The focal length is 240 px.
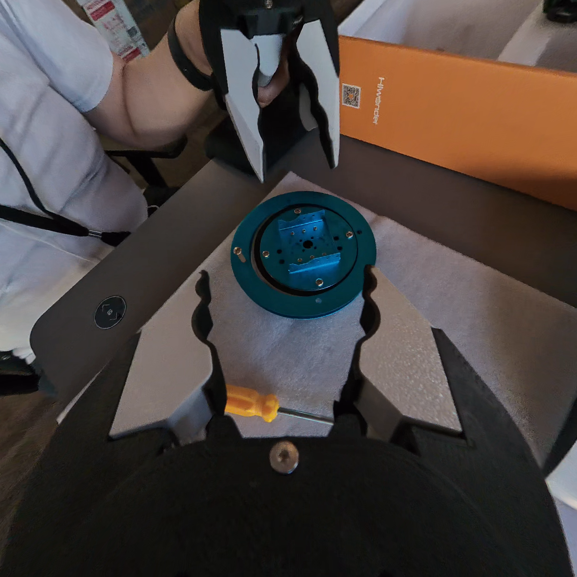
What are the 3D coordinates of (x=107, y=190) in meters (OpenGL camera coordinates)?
(-0.267, 0.144, -0.357)

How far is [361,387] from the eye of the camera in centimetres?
7.0

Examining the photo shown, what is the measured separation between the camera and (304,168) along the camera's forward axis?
269 millimetres

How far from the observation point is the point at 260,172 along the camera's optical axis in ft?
0.651

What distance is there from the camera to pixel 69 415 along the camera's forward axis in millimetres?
62

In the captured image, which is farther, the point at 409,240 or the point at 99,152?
the point at 99,152

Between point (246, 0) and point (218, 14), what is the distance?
0.89 inches

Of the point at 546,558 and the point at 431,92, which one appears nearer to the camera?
the point at 546,558

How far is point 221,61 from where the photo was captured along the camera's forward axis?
0.577 feet

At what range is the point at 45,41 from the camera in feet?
0.903

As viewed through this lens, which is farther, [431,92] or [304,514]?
[431,92]

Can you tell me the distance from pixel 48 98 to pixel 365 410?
0.444 m

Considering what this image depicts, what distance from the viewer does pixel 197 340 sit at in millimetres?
83

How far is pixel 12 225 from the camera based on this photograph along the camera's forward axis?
0.844 ft

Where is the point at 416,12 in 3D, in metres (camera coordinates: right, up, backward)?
(0.140, 0.301, -0.263)

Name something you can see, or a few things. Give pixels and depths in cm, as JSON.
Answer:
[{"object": "round black button", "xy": [110, 312], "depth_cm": 23.9}, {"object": "disc", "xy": [303, 254], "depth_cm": 19.8}, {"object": "screwdriver", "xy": [251, 402], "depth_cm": 16.7}]

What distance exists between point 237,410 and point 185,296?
0.102 meters

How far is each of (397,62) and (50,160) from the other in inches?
14.73
